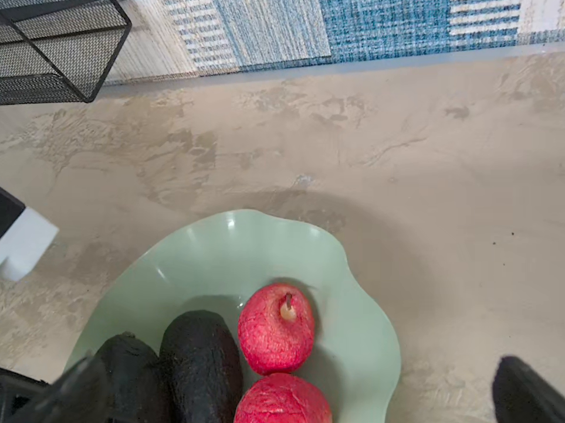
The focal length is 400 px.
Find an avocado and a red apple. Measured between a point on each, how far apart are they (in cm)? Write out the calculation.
Avocado: pixel (198, 345), depth ≈ 27.0 cm
Red apple: pixel (284, 421), depth ≈ 22.7 cm
Gap in the image plane ≈ 6.4 cm
Depth gap = 27.0 - 22.7 = 4.3 cm
Straight-line distance = sqrt(gap in the image plane^2 + depth gap^2) = sqrt(6.4^2 + 4.3^2) = 7.7 cm
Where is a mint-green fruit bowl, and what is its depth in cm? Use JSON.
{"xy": [222, 258], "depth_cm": 31.2}
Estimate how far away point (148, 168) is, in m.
0.467
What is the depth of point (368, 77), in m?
0.450
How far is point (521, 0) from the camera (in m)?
0.411
